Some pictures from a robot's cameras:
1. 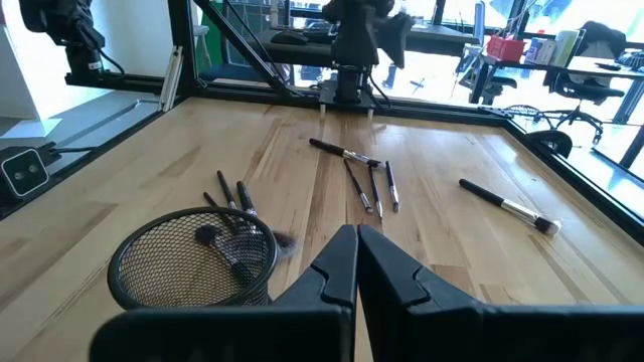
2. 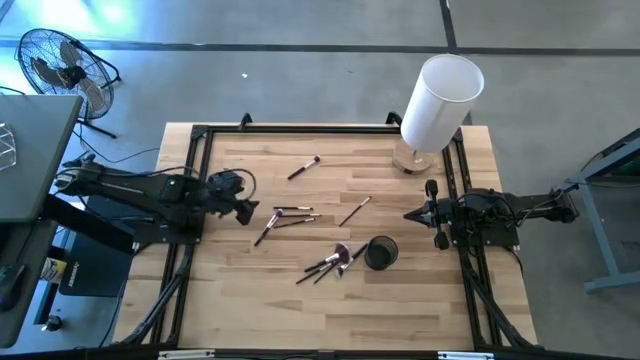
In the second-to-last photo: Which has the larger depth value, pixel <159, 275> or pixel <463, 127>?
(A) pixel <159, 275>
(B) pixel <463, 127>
B

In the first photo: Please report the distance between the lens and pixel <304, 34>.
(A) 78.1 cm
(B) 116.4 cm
B

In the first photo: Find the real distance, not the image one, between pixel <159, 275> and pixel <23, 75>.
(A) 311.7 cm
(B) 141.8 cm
A

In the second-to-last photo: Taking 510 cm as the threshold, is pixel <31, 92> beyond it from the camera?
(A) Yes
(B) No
B

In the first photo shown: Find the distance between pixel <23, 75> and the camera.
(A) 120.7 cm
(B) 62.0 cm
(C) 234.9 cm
C

